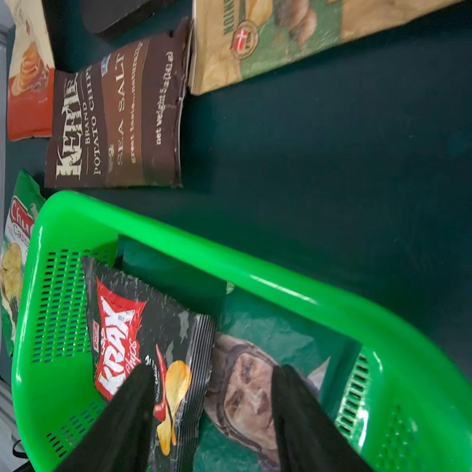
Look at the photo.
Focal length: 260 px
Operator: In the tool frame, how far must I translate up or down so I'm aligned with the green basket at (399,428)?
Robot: Down: 7.6 centimetres
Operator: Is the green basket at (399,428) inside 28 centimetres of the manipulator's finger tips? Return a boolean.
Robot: True
